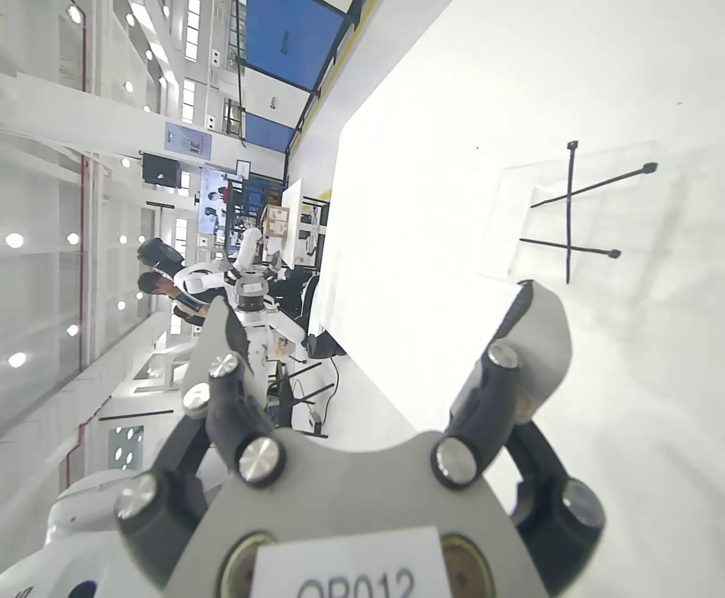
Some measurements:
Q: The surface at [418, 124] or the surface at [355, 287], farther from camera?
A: the surface at [355, 287]
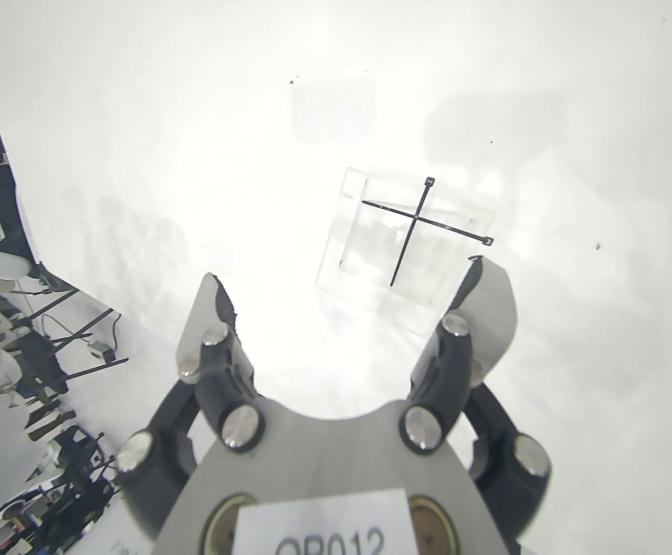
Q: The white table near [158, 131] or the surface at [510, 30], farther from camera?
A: the white table near [158, 131]
